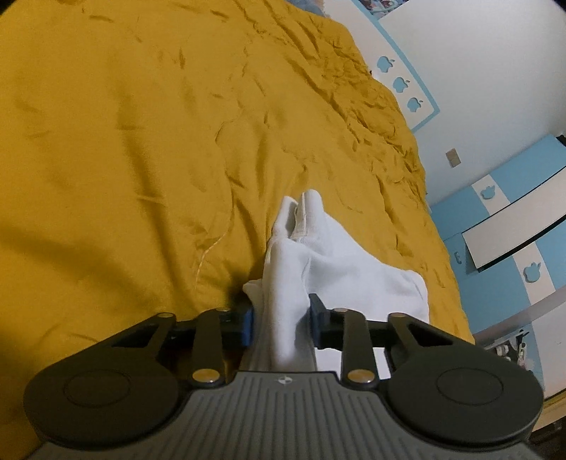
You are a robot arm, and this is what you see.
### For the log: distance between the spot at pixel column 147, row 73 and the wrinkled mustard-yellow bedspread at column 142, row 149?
8.3 cm

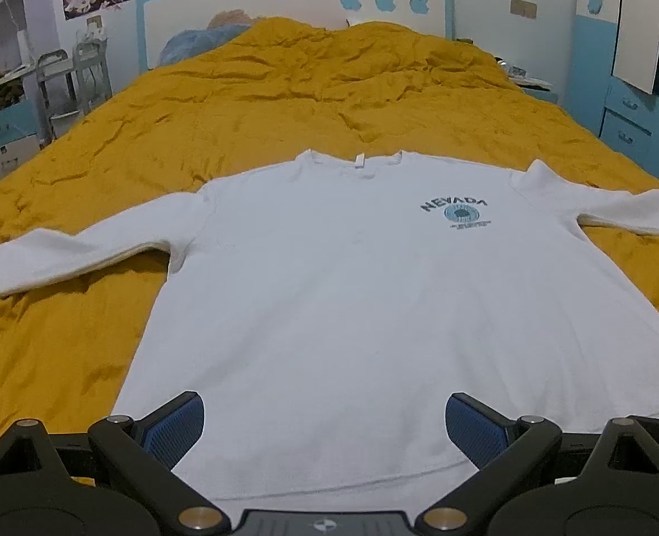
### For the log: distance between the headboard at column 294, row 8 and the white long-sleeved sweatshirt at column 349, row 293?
192.5 cm

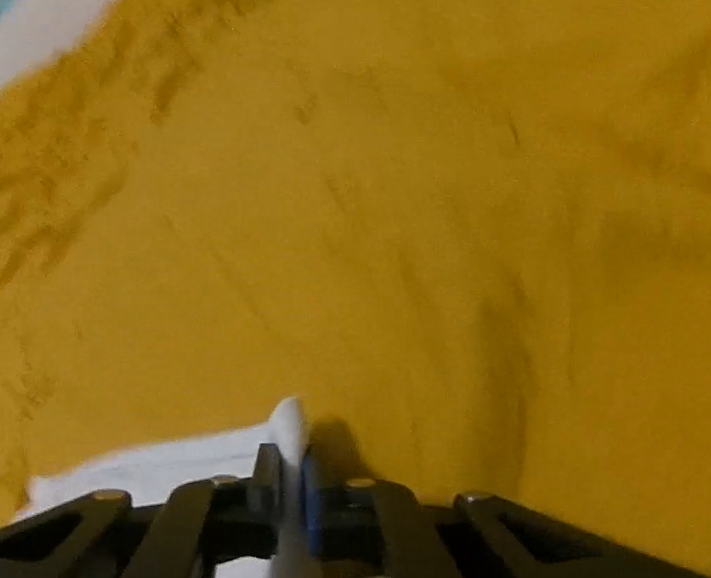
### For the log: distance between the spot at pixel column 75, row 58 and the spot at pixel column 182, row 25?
33.0 cm

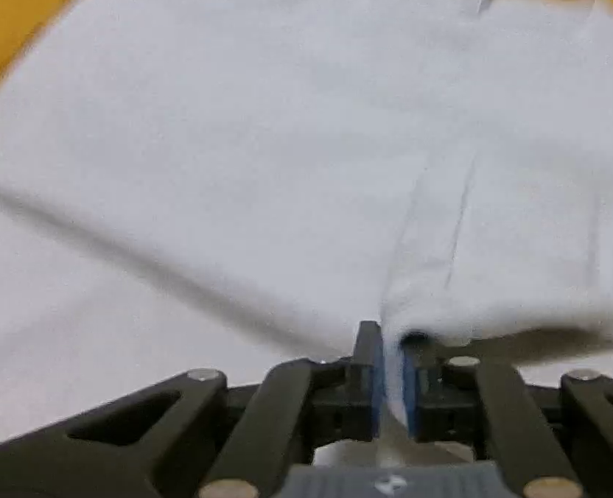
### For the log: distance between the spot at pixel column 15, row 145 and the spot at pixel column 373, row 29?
22.8 cm

